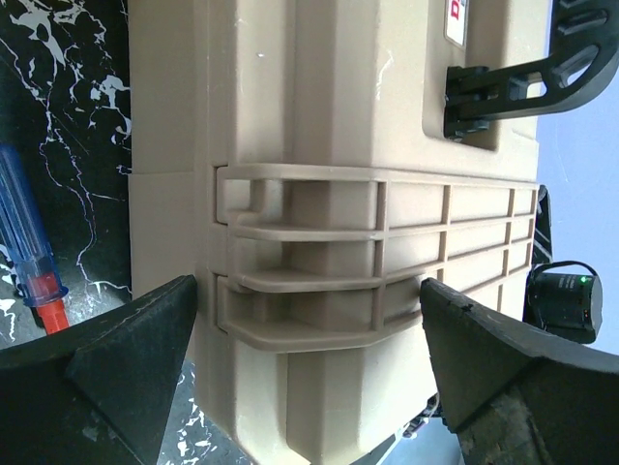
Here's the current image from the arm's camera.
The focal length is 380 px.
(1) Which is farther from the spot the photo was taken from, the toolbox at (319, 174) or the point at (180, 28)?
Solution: The point at (180, 28).
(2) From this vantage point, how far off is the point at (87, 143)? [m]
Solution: ~0.253 meters.
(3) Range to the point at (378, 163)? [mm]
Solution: ~131 millimeters.
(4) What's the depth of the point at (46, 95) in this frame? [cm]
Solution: ~23.4 centimeters.
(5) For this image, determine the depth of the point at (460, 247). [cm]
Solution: ~18.4 centimeters.
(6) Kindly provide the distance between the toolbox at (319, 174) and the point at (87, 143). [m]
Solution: ~0.207 meters.
